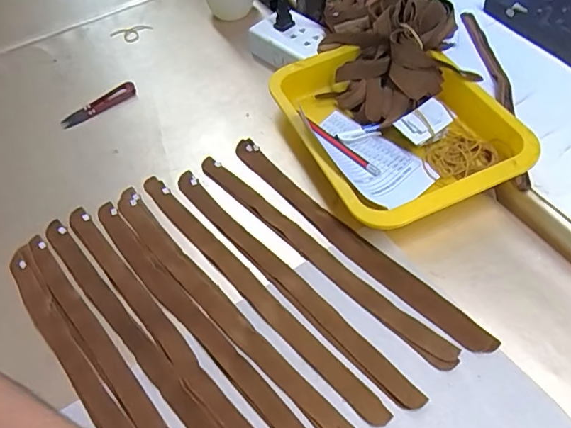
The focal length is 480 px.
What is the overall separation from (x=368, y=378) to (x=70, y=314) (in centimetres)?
26.2

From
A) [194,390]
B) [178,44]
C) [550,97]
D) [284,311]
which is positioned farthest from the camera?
[178,44]

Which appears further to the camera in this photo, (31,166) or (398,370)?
(31,166)

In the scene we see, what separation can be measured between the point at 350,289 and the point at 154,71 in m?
0.41

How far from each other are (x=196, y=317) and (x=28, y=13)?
69.5 cm

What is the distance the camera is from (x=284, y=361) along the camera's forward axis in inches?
15.42

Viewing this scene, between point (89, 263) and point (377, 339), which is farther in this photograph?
point (89, 263)

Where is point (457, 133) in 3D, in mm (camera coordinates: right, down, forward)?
(184, -86, 512)

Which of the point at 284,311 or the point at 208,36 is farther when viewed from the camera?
the point at 208,36

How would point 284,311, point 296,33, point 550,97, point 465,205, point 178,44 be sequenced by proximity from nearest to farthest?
point 284,311, point 465,205, point 550,97, point 296,33, point 178,44

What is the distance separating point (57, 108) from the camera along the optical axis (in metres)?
0.60

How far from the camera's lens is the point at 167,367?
0.39 m

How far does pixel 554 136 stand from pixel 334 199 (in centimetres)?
24.7

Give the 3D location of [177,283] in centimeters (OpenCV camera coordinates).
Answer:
(-9.9, 6.3, 43.6)

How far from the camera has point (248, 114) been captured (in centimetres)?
57.5

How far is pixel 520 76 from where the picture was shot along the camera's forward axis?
0.57 m

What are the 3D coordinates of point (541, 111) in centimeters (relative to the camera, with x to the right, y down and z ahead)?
(28.6, -11.5, 53.6)

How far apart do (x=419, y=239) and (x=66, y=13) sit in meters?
0.70

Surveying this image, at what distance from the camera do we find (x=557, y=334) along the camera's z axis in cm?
39.4

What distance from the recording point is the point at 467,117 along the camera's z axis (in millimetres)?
521

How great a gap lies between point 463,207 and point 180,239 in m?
0.28

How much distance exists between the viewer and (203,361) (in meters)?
0.39

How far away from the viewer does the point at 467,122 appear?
0.52 meters
